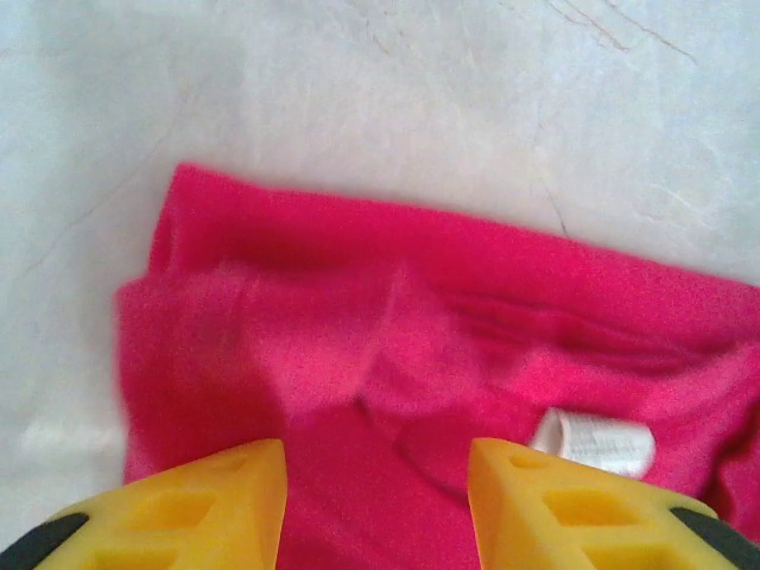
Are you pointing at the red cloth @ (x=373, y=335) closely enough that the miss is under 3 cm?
yes
